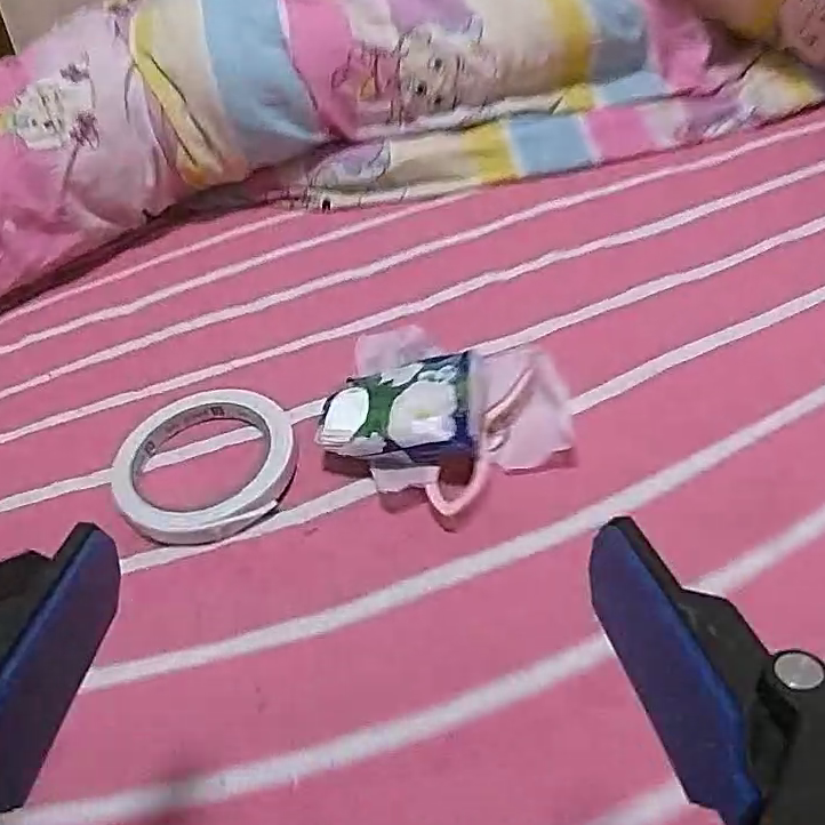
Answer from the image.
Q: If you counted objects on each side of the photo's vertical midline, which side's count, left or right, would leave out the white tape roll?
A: right
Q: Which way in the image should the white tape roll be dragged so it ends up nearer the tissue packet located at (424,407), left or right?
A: right
